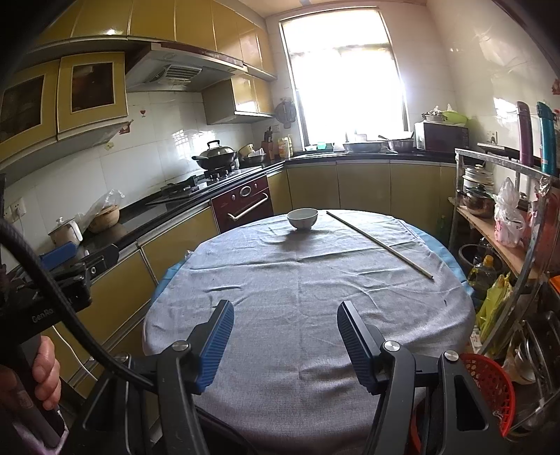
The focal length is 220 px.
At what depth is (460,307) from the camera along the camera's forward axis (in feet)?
1.010

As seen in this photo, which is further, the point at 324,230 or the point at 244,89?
the point at 244,89

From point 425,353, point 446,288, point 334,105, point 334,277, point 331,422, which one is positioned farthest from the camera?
point 334,105

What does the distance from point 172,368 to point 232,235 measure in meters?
0.823

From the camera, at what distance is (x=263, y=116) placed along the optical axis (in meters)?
1.869

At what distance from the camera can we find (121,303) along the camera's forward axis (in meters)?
0.567

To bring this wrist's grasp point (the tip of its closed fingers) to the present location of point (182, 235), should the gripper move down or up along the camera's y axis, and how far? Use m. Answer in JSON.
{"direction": "up", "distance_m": 0.085}

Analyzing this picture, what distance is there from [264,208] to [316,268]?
3.120 feet

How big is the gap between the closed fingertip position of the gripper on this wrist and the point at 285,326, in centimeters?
29.2

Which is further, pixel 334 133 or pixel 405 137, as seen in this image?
pixel 334 133

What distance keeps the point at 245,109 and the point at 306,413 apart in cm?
198.8

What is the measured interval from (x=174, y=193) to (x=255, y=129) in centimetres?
155.2

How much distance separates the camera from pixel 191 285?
0.572 m

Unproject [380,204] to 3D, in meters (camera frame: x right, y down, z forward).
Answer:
(0.771, -0.338, 1.570)

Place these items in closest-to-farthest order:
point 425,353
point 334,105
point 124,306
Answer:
point 425,353, point 124,306, point 334,105

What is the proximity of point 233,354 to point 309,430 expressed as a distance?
195 millimetres

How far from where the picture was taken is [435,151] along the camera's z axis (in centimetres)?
131.4

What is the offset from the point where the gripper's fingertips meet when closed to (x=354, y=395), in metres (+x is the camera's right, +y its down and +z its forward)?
(0.101, 0.177, 0.115)

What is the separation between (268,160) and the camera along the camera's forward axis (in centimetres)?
213.0

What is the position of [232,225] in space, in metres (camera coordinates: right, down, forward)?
(-0.271, -0.114, 1.134)

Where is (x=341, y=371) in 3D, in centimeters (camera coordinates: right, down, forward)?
(9.0, 19.3, 28.6)

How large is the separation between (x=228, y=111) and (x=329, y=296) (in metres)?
1.673

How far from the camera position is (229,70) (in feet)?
3.667

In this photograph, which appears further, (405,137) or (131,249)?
(405,137)

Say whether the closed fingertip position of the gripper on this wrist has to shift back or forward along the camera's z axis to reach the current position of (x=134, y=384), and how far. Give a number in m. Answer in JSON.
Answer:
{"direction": "back", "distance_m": 0.073}

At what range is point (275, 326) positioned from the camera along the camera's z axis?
0.401 metres

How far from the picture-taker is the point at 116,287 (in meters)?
0.553
